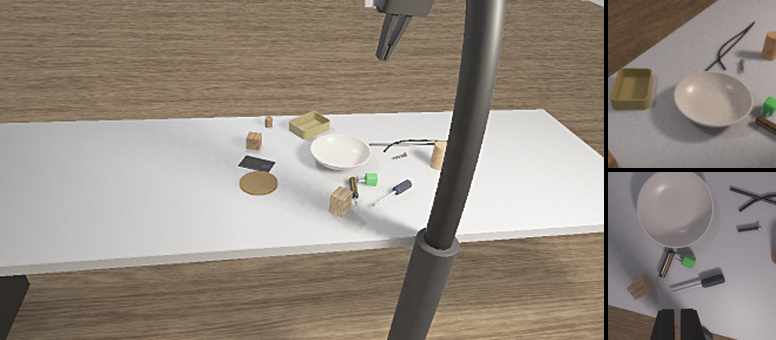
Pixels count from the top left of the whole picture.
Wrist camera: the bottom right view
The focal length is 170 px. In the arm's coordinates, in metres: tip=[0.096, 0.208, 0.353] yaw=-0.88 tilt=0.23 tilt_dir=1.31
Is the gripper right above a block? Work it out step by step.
Block: at (640, 286)
Spot straight below the gripper: (693, 238)
Error right in the picture ≈ -0.121 m
Error up in the picture ≈ -0.112 m
Picture right, in the arm's axes = (cos(yaw), sin(yaw)) = (cos(-0.88), sin(-0.88)) = (0.637, -0.771)
Picture up, in the arm's axes = (-sin(yaw), cos(yaw)) = (0.771, 0.637)
Move = error right * picture right + error up * picture up = -0.121 * (0.637, -0.771) + (-0.112) * (0.771, 0.637) = (-0.163, 0.022) m
Goal = tip + move = (0.096, 0.208) + (-0.163, 0.022) = (-0.067, 0.230) m
Distance to move = sqrt((-0.163)^2 + 0.022^2) = 0.164 m
Lined up (within 0.02 m)? 0.164 >= 0.02, so no
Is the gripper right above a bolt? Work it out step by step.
Bolt: at (750, 229)
Spot straight below the gripper: (693, 238)
Error right in the picture ≈ 0.125 m
Error up in the picture ≈ 0.020 m
Picture right, in the arm's axes = (cos(yaw), sin(yaw)) = (cos(-0.88), sin(-0.88)) = (0.637, -0.771)
Picture up, in the arm's axes = (-sin(yaw), cos(yaw)) = (0.771, 0.637)
Move = error right * picture right + error up * picture up = 0.125 * (0.637, -0.771) + 0.020 * (0.771, 0.637) = (0.095, -0.084) m
Goal = tip + move = (0.096, 0.208) + (0.095, -0.084) = (0.191, 0.124) m
Distance to move = sqrt(0.095^2 + (-0.084)^2) = 0.127 m
Lined up (within 0.02 m)? 0.127 >= 0.02, so no
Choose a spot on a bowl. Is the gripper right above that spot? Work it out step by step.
Bowl: at (675, 208)
Spot straight below the gripper: (693, 238)
Error right in the picture ≈ -0.043 m
Error up in the picture ≈ 0.064 m
Picture right, in the arm's axes = (cos(yaw), sin(yaw)) = (cos(-0.88), sin(-0.88)) = (0.637, -0.771)
Picture up, in the arm's axes = (-sin(yaw), cos(yaw)) = (0.771, 0.637)
Move = error right * picture right + error up * picture up = -0.043 * (0.637, -0.771) + 0.064 * (0.771, 0.637) = (0.022, 0.074) m
Goal = tip + move = (0.096, 0.208) + (0.022, 0.074) = (0.118, 0.282) m
Distance to move = sqrt(0.022^2 + 0.074^2) = 0.077 m
Lined up (within 0.02 m)? 0.077 >= 0.02, so no
